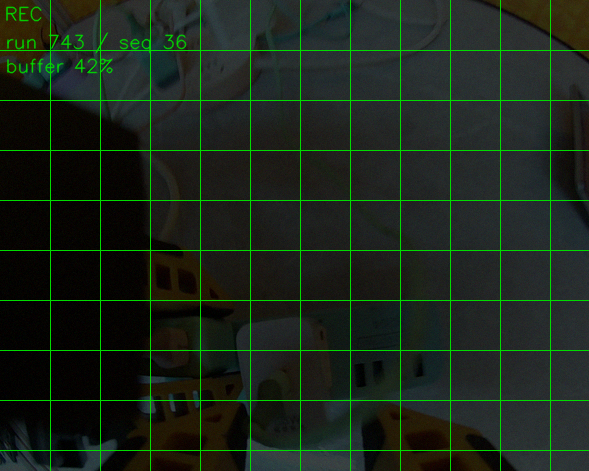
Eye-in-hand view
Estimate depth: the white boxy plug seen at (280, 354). 4 inches
